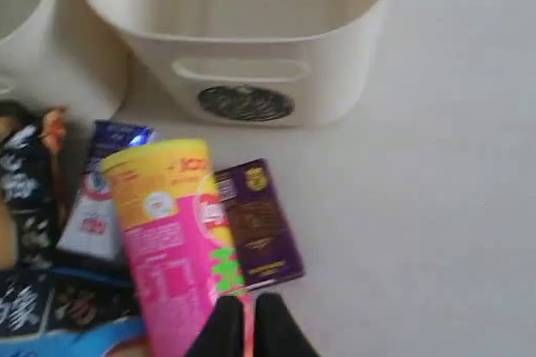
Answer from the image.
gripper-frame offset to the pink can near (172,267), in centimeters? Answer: left: 4.4 centimeters, then down: 7.3 centimeters, then forward: 16.4 centimeters
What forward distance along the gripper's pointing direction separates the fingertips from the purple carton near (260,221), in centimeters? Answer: about 22.7 centimeters
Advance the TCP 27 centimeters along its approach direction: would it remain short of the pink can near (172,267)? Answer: no
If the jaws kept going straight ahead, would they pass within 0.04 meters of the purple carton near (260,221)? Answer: no
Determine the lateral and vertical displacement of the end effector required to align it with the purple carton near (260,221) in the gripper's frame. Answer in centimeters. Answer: right: 1.0 centimeters, then down: 7.1 centimeters
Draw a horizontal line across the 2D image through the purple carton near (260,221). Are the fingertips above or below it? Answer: below
